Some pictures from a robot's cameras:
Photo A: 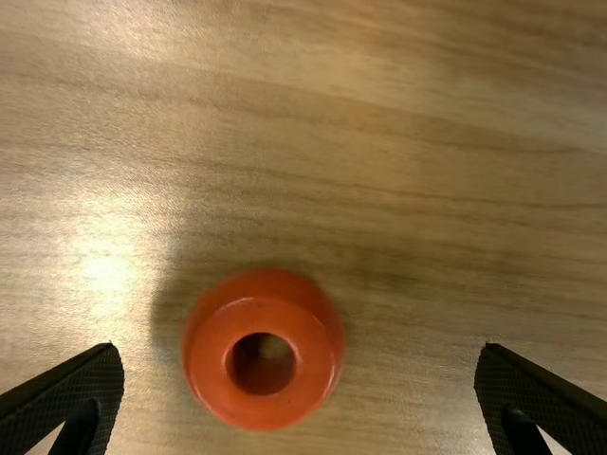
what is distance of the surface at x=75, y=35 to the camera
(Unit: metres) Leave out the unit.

0.093

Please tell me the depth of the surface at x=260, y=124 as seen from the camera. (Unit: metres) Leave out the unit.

0.100

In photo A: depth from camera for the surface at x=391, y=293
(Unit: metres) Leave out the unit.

0.110

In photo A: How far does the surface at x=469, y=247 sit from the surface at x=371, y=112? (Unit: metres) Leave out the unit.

0.049

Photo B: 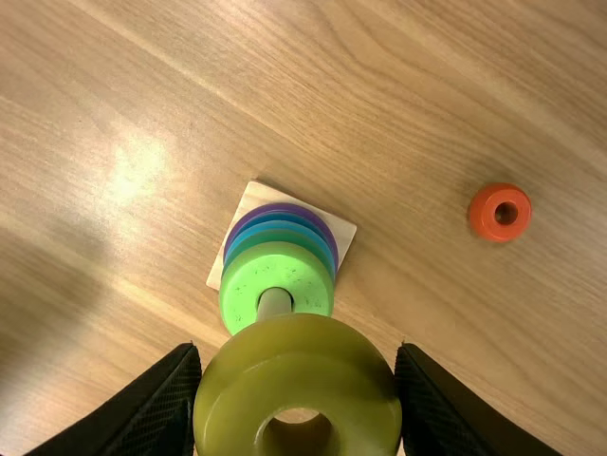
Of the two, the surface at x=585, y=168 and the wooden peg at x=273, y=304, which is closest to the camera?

wooden peg at x=273, y=304

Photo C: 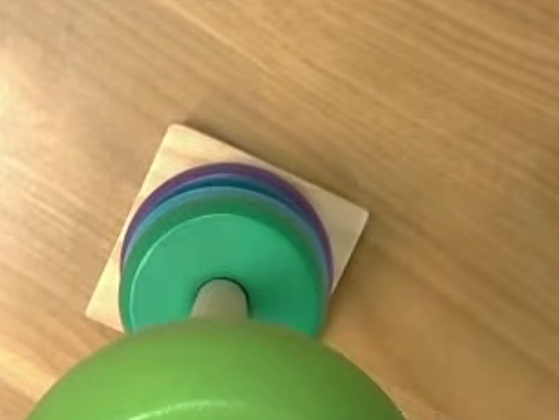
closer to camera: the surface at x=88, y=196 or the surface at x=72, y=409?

surface at x=72, y=409

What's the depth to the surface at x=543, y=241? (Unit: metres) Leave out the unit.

0.302

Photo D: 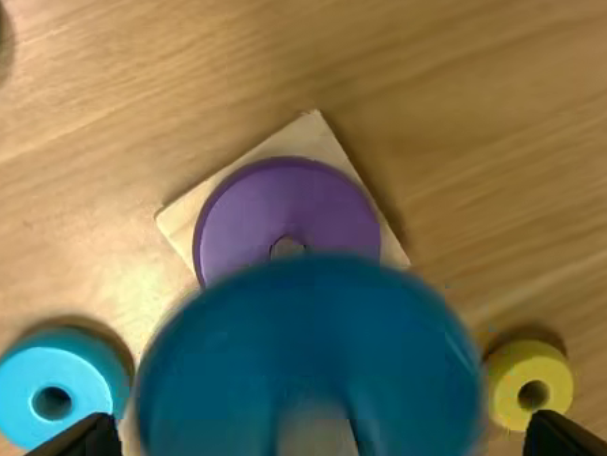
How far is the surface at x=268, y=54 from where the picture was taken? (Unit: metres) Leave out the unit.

0.236

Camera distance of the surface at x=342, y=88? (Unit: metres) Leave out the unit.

0.242

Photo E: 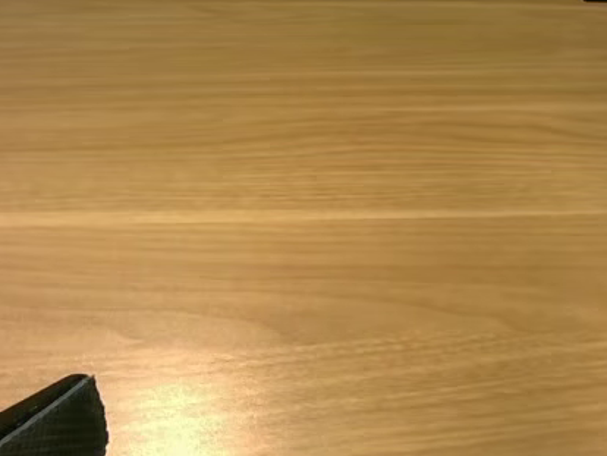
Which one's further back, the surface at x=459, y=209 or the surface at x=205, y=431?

surface at x=459, y=209

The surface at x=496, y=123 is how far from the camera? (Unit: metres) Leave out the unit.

0.375

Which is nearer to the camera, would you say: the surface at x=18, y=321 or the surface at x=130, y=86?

surface at x=18, y=321

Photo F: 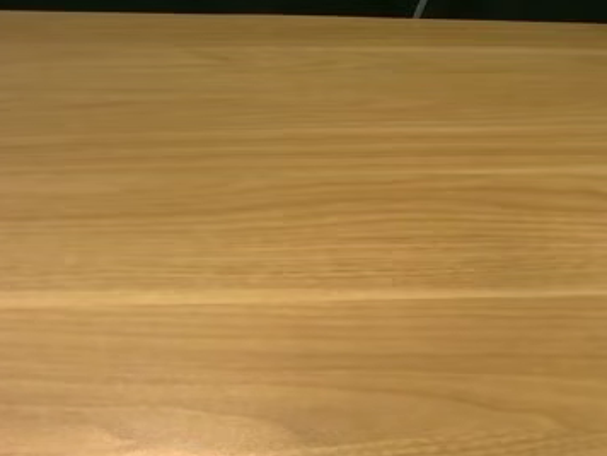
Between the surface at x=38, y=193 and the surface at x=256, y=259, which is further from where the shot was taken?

surface at x=38, y=193

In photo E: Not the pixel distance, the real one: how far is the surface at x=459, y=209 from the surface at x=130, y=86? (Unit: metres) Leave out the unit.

0.249

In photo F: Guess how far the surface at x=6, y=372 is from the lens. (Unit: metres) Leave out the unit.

0.285

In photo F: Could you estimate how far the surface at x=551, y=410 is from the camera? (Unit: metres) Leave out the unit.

0.251

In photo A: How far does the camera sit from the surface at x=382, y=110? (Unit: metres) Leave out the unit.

0.101

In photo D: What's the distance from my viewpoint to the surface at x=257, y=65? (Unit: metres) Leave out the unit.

0.237

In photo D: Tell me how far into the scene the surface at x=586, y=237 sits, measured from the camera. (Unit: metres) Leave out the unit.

0.267

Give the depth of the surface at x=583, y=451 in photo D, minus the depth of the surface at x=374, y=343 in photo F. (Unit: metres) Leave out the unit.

-0.212

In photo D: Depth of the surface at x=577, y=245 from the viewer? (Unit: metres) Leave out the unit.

0.267

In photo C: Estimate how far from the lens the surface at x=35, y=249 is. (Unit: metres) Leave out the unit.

0.286

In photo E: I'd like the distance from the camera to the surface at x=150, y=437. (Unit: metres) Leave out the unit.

0.226

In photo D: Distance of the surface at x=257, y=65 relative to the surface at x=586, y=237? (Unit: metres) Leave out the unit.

0.184

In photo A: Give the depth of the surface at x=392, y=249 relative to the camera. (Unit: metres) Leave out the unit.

0.108

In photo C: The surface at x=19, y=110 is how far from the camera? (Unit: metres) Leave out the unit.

0.281

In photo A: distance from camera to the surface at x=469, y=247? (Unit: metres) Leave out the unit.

0.109

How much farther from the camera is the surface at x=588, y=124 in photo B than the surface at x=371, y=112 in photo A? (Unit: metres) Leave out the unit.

0.176

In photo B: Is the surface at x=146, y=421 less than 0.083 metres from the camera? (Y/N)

Y

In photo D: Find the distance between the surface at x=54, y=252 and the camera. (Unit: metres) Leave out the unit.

0.246

